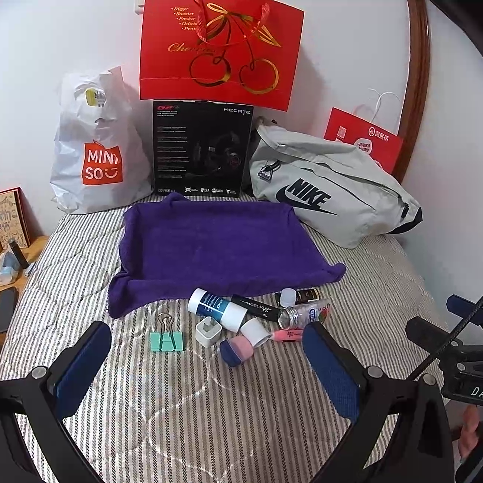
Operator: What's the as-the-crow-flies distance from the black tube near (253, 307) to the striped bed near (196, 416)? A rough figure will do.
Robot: 7in
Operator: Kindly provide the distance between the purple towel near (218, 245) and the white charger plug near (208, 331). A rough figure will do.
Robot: 7in
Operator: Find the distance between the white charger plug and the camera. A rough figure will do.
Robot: 11in
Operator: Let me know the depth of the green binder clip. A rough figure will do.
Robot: 11in
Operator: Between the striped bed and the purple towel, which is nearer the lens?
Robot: the striped bed
